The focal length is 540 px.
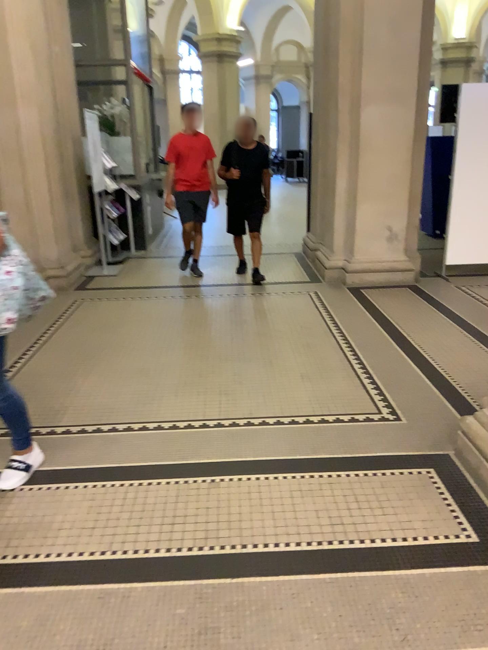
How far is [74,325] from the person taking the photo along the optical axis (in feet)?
15.0

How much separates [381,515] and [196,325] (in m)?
2.61

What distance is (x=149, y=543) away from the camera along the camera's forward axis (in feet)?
6.67

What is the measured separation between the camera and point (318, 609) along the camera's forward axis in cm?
174

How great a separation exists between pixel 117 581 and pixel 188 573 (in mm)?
243

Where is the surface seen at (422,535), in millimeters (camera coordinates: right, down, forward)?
(672, 819, 2037)

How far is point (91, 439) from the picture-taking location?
2787 millimetres

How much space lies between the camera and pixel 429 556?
195 cm

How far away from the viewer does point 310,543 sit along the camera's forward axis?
202 cm

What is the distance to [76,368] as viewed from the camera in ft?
12.1

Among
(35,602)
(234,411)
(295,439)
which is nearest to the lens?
(35,602)

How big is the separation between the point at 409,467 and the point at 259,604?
104 cm

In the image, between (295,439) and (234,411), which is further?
(234,411)

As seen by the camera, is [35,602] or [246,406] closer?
[35,602]

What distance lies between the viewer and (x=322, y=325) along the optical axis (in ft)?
14.5

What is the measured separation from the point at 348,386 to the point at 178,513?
1.49 meters

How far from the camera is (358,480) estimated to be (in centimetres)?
240

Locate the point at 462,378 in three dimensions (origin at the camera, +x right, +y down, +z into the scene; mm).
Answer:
(1352, 373, 3340)

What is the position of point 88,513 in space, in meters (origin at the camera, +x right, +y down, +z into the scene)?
(-0.63, 0.80, 2.22)

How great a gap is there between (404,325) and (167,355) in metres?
1.91

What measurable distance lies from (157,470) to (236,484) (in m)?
0.39

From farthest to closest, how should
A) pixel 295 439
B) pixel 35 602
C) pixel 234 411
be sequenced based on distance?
pixel 234 411, pixel 295 439, pixel 35 602
